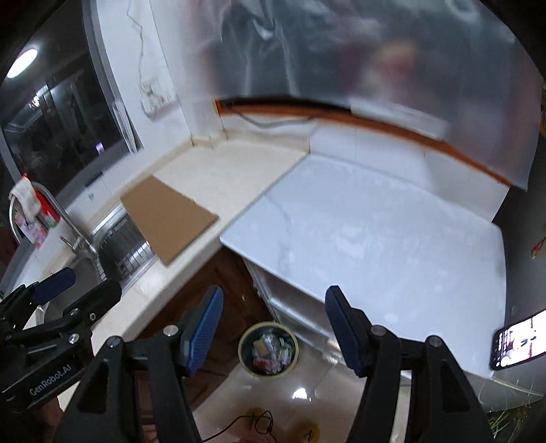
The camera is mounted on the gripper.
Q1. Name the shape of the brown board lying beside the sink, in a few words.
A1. flat and rectangular

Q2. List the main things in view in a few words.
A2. robot arms, white table, sink, faucet, brown board, bin, phone-like screen

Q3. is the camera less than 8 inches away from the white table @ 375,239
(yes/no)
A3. no

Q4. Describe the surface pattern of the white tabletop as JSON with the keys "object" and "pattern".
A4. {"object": "white tabletop", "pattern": "faint marble-like veining"}

